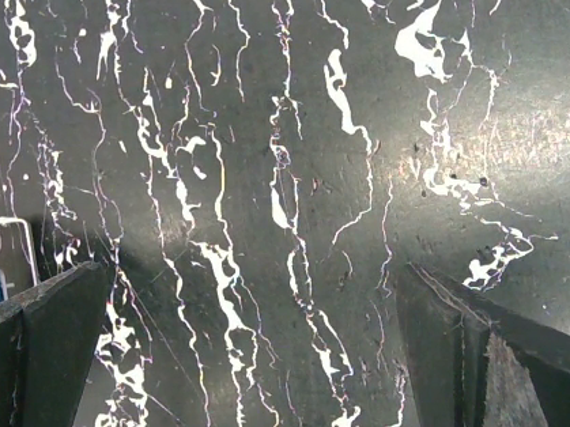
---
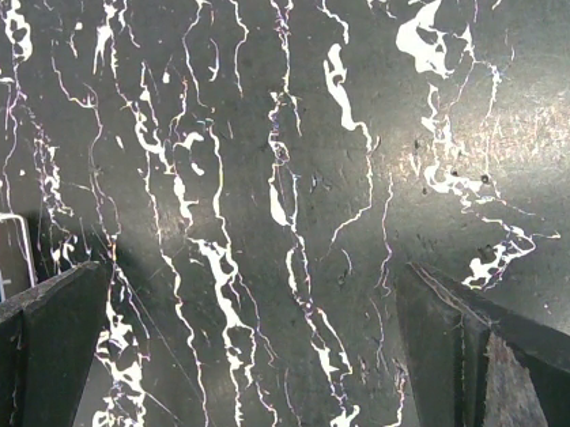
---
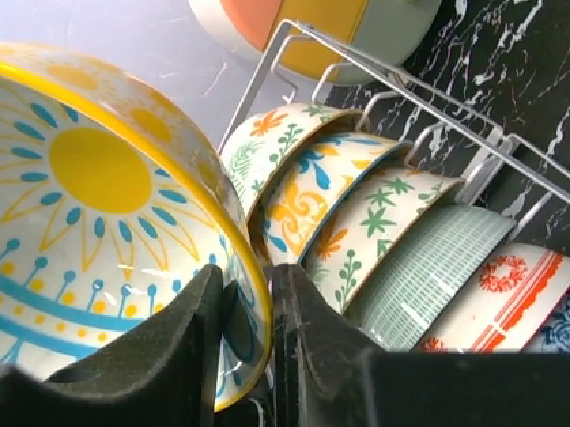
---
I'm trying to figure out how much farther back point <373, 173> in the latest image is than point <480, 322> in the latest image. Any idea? Along the viewing axis, point <373, 173> in the latest image lies beyond point <480, 322> in the latest image by 5 centimetres.
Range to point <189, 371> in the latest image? The estimated depth of point <189, 371> in the latest image from the camera is 7 centimetres.
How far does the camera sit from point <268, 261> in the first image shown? Along the camera's viewing axis, point <268, 261> in the first image shown is 35 centimetres out.
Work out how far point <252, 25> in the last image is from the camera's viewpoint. Seen from the camera, point <252, 25> in the last image lies at a depth of 48 centimetres.
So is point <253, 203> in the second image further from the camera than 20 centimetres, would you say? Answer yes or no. Yes
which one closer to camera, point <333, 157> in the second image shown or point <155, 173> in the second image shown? Between point <333, 157> in the second image shown and point <155, 173> in the second image shown, the one more in the foreground is point <333, 157> in the second image shown.
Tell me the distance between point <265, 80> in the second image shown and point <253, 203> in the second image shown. The vector from point <265, 80> in the second image shown to point <253, 203> in the second image shown has a length of 8 centimetres.
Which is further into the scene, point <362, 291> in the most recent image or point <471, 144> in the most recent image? When point <362, 291> in the most recent image and point <471, 144> in the most recent image are compared by camera distance, the farther is point <471, 144> in the most recent image.
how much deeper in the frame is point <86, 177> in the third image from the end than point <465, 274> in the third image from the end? Depth-wise, point <86, 177> in the third image from the end exceeds point <465, 274> in the third image from the end by 11 centimetres.
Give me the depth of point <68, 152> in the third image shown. The depth at point <68, 152> in the third image shown is 16 centimetres.
